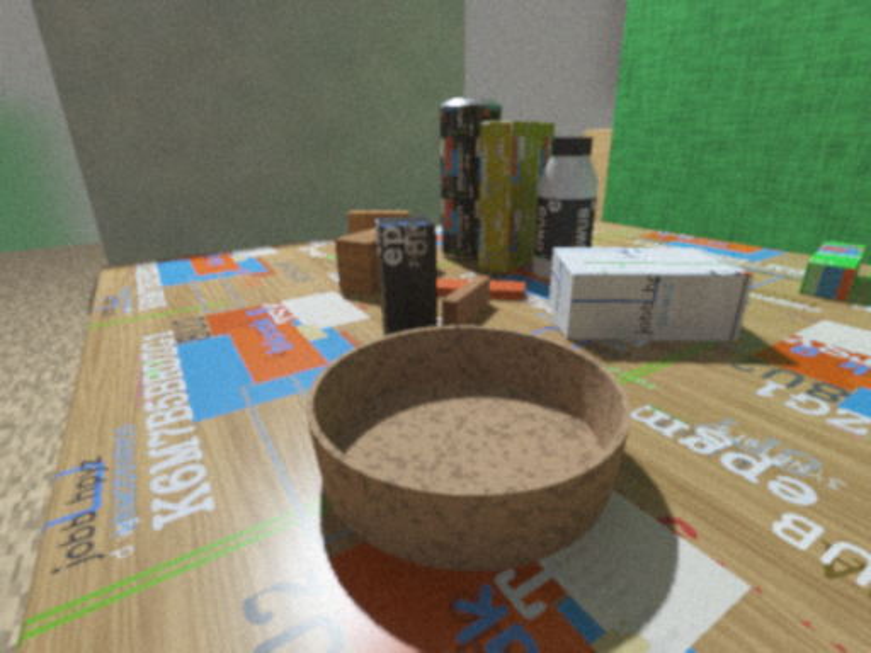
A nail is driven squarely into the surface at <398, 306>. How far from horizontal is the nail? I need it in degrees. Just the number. 0
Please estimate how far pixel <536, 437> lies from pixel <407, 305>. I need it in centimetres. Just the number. 9.7
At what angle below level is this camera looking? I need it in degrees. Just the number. 22
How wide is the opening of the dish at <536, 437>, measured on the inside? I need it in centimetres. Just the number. 10.0
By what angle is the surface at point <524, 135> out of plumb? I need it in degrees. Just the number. 0
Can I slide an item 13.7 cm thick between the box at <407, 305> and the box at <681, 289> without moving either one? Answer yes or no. no
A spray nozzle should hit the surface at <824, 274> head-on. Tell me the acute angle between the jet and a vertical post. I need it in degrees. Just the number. 89
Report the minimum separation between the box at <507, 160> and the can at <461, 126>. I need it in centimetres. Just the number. 0.6
